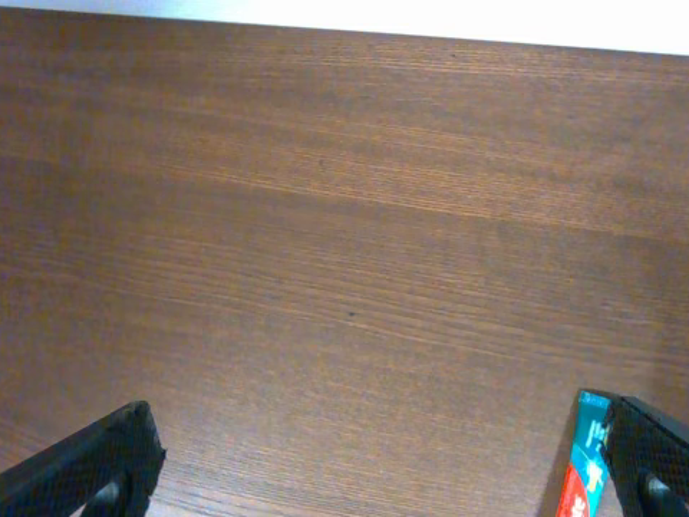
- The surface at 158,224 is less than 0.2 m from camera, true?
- no
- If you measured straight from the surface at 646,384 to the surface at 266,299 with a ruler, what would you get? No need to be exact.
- approx 0.30 m
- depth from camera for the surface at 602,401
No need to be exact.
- Its depth is about 0.32 m.
